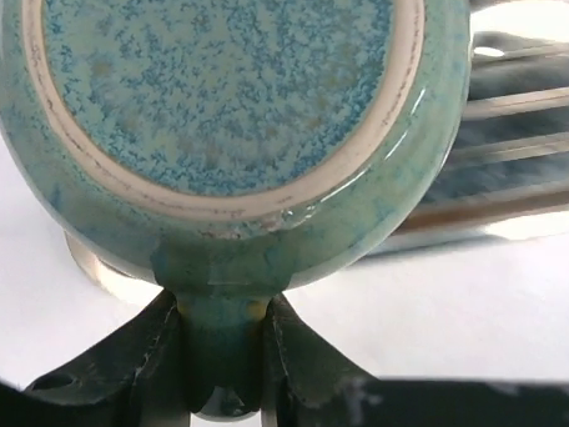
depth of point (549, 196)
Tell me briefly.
Somewhere near 26 centimetres.
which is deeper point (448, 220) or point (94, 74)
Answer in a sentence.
I think point (448, 220).
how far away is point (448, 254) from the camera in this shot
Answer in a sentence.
The camera is 26 centimetres from point (448, 254).
